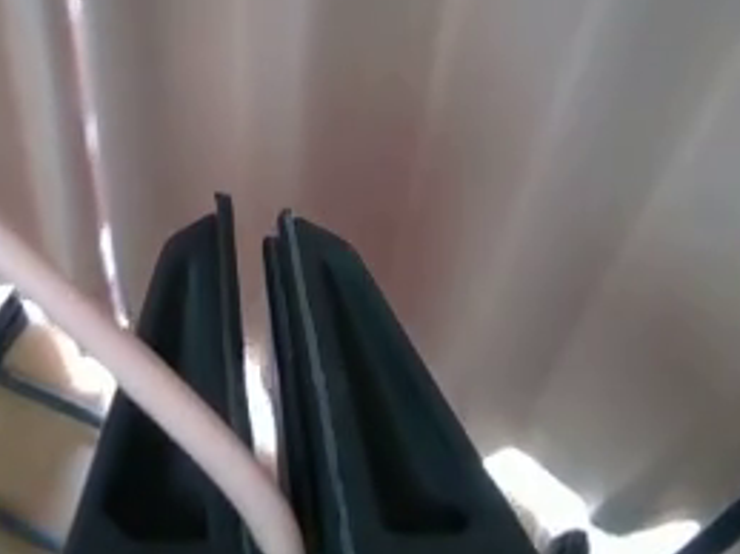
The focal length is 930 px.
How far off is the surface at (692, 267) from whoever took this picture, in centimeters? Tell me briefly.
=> The surface at (692, 267) sits about 81.0 centimeters away.
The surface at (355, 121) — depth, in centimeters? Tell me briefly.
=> The depth is 75.8 centimeters.
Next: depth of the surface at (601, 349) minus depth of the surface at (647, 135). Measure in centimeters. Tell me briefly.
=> By about 20.0 centimeters.
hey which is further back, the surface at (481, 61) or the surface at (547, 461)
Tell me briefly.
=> The surface at (547, 461), I'd say.
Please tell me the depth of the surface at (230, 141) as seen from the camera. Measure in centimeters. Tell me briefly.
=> 81.0 centimeters.
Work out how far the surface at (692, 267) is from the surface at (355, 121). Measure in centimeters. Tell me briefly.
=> 29.6 centimeters or so.
